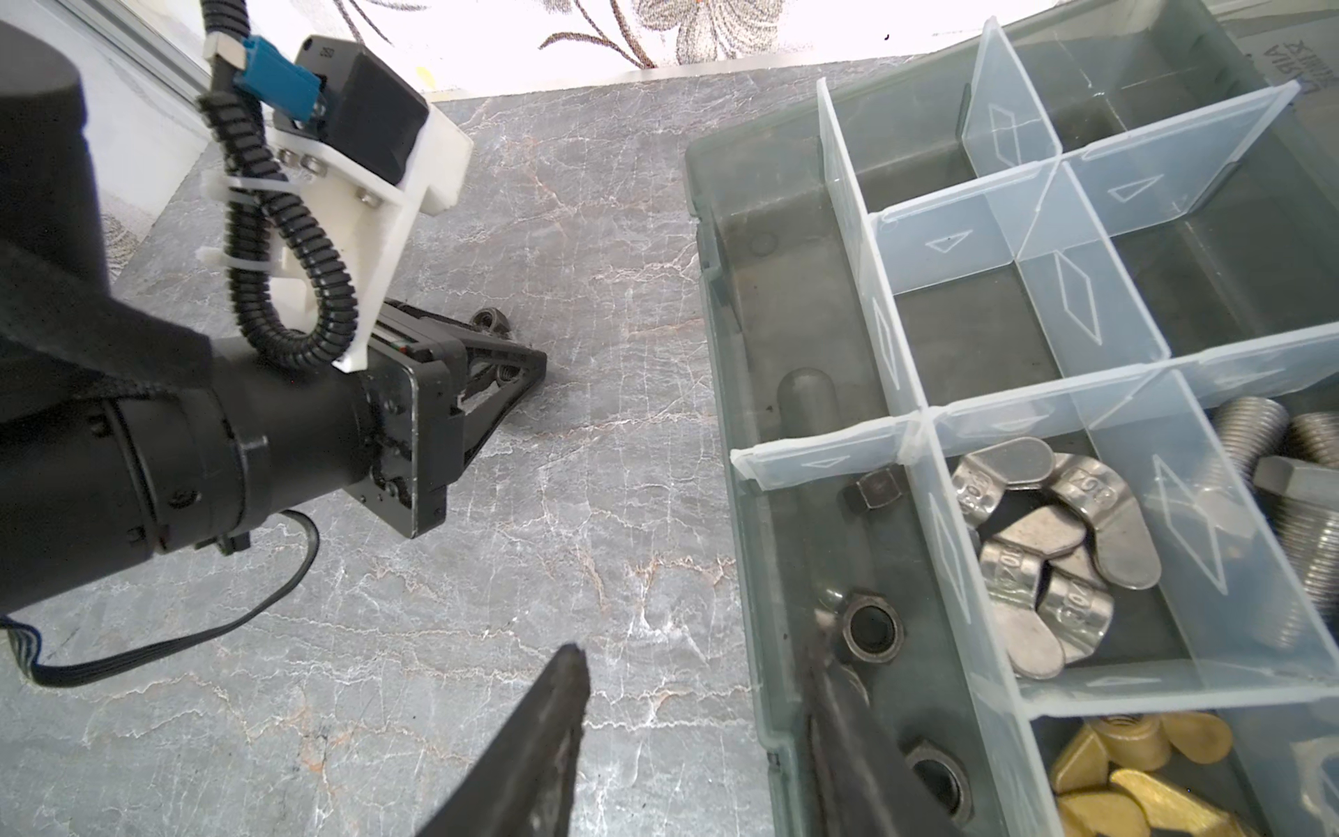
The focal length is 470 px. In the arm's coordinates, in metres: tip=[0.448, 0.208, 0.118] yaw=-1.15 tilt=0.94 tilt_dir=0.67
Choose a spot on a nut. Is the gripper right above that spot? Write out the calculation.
Nut: at (936, 768)
Where the gripper would land: (742, 658)
Gap right in the image ≈ 0.051 m
Gap up in the image ≈ -0.032 m
Image right, in the arm's axes = (cos(yaw), sin(yaw)) = (cos(-1.15), sin(-1.15)) = (0.408, -0.913)
Image up, in the arm's axes = (-sin(yaw), cos(yaw)) = (0.913, 0.408)
Move = gap right × image right + gap up × image up = 0.051 × (0.408, -0.913) + (-0.032) × (0.913, 0.408) = (-0.008, -0.060) m
New position = tip + move = (0.448, 0.208) + (-0.008, -0.060) = (0.440, 0.148) m
Distance to move = √((-0.008)² + (-0.060)²) = 0.061 m
Lined up (within 0.02 m)? 0.061 ≥ 0.02, so no
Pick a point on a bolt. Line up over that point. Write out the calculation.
Bolt: at (1243, 428)
Where the gripper would land: (742, 658)
Gap right in the image ≈ 0.159 m
Gap up in the image ≈ 0.059 m
Image right, in the arm's axes = (cos(yaw), sin(yaw)) = (cos(-1.15), sin(-1.15)) = (0.408, -0.913)
Image up, in the arm's axes = (-sin(yaw), cos(yaw)) = (0.913, 0.408)
Move = gap right × image right + gap up × image up = 0.159 × (0.408, -0.913) + 0.059 × (0.913, 0.408) = (0.119, -0.121) m
New position = tip + move = (0.448, 0.208) + (0.119, -0.121) = (0.567, 0.087) m
Distance to move = √(0.119² + (-0.121)²) = 0.170 m
Lined up to begin with (within 0.02 m)? 0.170 ≥ 0.02, so no
